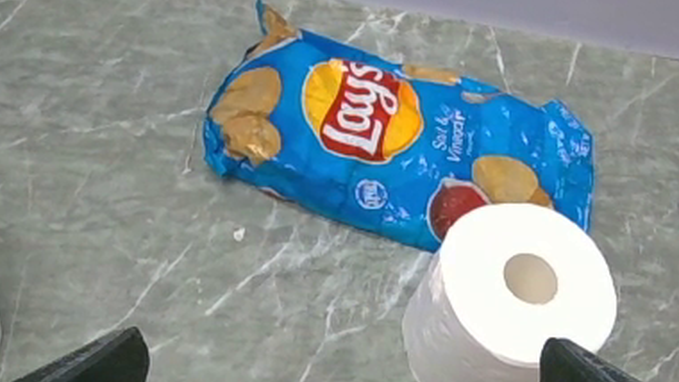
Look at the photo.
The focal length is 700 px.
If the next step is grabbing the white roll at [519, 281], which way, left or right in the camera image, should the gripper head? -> Right
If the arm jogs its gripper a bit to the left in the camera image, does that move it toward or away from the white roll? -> Away from
